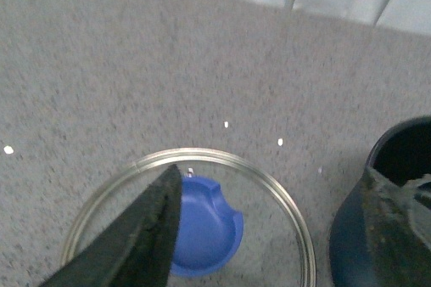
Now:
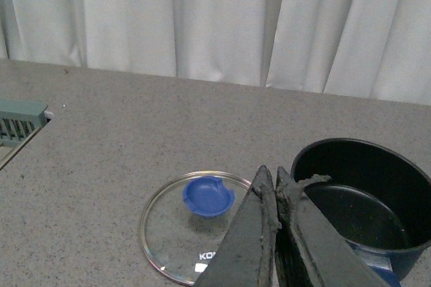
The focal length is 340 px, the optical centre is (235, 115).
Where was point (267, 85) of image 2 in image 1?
[295, 6]
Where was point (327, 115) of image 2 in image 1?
[383, 60]
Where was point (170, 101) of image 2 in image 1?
[147, 21]
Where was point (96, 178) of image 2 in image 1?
[2, 151]
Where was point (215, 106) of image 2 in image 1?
[217, 33]
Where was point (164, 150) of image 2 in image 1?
[128, 104]
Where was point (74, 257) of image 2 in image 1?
out of view
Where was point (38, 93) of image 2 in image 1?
out of view
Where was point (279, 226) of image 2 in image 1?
on the gripper
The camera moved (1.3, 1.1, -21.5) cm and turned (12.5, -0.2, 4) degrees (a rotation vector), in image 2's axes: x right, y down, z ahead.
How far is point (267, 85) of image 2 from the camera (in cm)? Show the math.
Same point in image 1: (295, 6)
Lens distortion: small
With the camera's turn undone = (295, 6) rotated by (-12.5, 0.2, -4) degrees = (289, 80)
Disparity in x = 289 - 267 = 22 px
Pixels from centre = 289 - 235 = 54 px
Depth = (focal length * move right - pixels from centre * move ahead) / disparity = (340 * 1.3 - 54 * (-21.5)) / 22 = (442 - (-1161)) / 22 = 1603 / 22 = 72.9 cm
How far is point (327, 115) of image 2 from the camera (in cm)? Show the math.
Same point in image 1: (383, 60)
Lens distortion: small
With the camera's turn undone = (383, 60) rotated by (-12.5, 0.2, -4) degrees = (381, 125)
Disparity in x = 381 - 327 = 54 px
Pixels from centre = 381 - 235 = 146 px
Depth = (focal length * move right - pixels from centre * move ahead) / disparity = (340 * 1.3 - 146 * (-21.5)) / 54 = (442 - (-3139)) / 54 = 3581 / 54 = 66.3 cm
